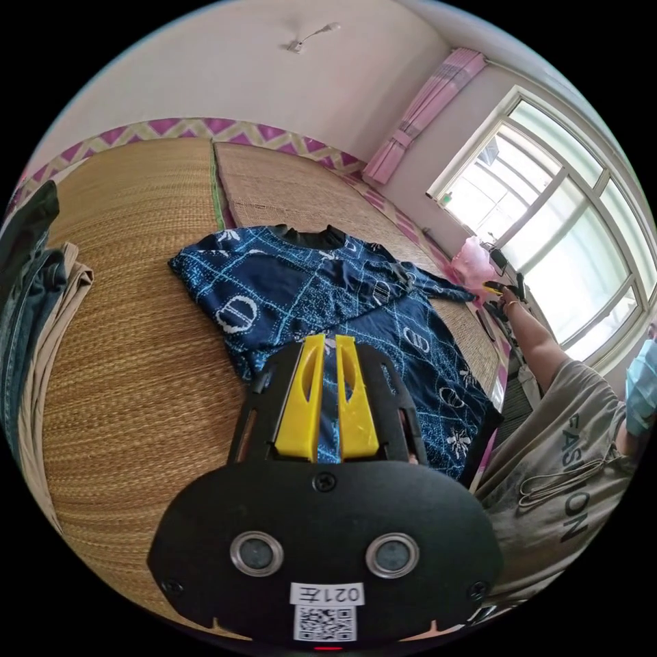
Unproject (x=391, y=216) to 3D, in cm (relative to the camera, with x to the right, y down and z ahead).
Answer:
(40.5, -77.8, 111.3)

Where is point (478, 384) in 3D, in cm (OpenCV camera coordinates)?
(41.7, 14.0, 44.4)

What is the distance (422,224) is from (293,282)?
1.63m

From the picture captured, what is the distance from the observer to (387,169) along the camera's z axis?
4.464ft

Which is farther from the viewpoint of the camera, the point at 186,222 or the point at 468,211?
the point at 468,211

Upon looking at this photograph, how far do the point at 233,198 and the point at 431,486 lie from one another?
0.63 meters

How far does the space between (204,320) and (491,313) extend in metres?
1.56

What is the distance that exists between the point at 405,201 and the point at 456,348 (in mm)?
1607

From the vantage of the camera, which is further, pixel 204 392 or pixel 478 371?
pixel 478 371

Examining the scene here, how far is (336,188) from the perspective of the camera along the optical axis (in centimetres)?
93.3

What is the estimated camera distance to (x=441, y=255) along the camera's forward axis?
1184 mm

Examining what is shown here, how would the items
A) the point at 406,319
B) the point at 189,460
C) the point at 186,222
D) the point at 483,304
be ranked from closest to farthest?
the point at 189,460, the point at 186,222, the point at 406,319, the point at 483,304

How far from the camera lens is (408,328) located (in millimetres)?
409

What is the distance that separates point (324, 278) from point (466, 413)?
0.44m

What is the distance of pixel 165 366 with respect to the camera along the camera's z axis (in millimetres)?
167

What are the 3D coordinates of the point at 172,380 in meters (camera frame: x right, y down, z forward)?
(-0.170, 0.050, 0.166)

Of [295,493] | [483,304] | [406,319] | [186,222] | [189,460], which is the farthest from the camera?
[483,304]

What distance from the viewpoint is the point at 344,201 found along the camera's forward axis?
0.83 m

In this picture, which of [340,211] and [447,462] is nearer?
[447,462]

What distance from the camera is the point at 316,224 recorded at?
529mm

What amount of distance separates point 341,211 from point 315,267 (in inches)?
20.19

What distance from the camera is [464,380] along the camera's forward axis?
0.44m

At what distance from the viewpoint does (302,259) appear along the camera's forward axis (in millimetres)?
382
